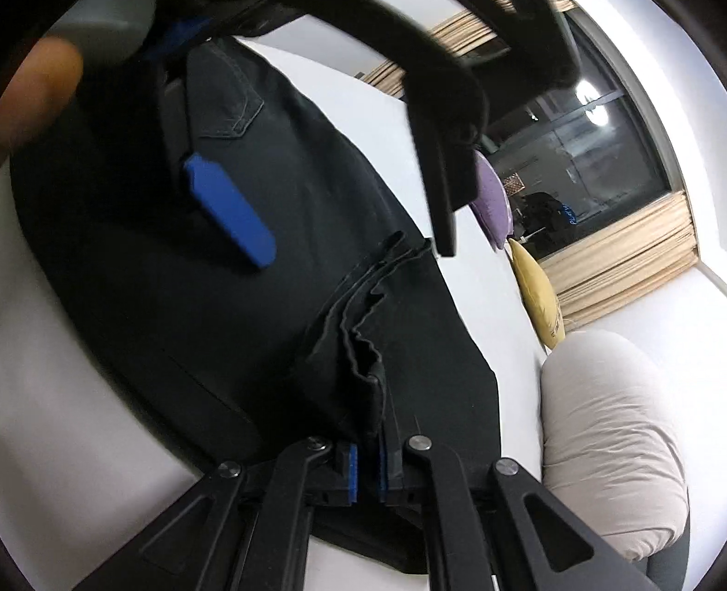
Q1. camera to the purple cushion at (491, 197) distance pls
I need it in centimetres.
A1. Approx. 82.9 cm

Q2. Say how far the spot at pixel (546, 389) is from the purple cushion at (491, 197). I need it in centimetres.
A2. Approx. 63.6 cm

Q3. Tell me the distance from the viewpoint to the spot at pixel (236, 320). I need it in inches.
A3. Approx. 4.8 in

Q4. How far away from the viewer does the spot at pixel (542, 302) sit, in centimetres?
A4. Approx. 95.1 cm

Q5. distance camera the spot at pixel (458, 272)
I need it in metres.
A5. Approx. 0.461 m

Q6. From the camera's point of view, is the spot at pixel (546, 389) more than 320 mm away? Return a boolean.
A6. True

